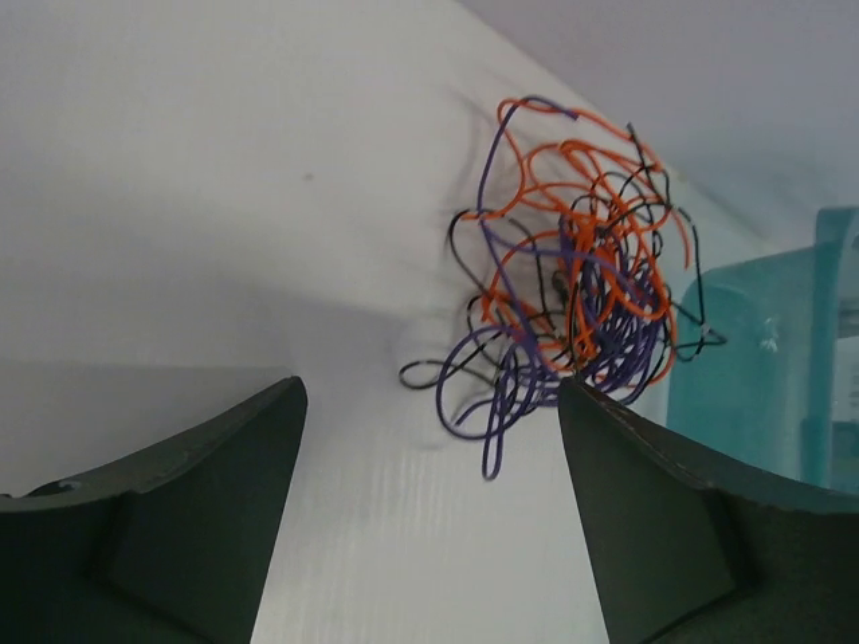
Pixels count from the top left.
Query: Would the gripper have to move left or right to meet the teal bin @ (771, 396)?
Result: Right
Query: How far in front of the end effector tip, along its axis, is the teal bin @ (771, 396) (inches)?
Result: Approx. 2.3 in
